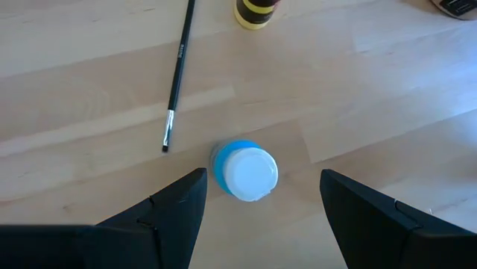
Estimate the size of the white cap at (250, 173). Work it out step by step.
Real size ~ 2.7 cm
Edge pixels: (250, 148), (250, 201)
Size in the image = 201 - 148 = 53 px
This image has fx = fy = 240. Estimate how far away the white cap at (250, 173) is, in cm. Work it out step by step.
Distance = focal length * real size / size in the image = 240 * 2.7 / 53 = 12.2 cm
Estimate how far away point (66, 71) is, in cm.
19.2
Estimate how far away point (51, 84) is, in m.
0.190
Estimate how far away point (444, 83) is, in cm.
26.5
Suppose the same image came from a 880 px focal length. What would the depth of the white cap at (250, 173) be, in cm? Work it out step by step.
Distance = focal length * real size / size in the image = 880 * 2.7 / 53 = 44.8 cm
